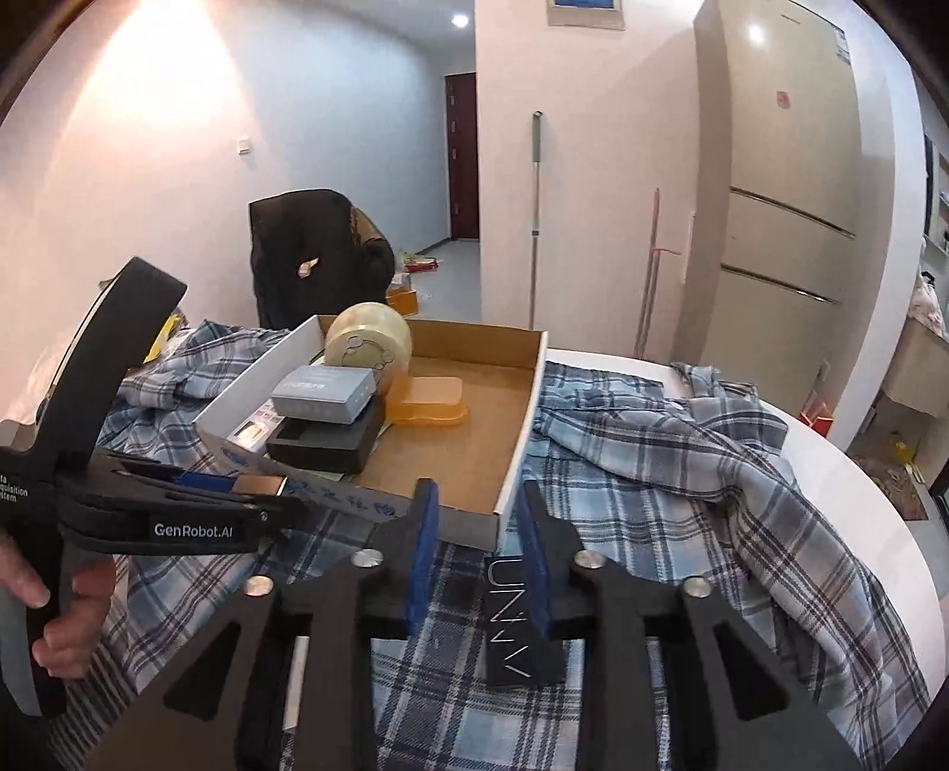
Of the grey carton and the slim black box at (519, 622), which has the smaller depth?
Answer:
the slim black box
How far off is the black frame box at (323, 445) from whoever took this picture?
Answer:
8.4 inches
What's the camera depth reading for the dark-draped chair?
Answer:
51.0 inches
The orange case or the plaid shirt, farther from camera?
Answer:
the orange case
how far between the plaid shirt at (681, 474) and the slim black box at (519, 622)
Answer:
5.6 inches
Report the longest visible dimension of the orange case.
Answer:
2.3 inches
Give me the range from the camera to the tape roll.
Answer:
10.5 inches
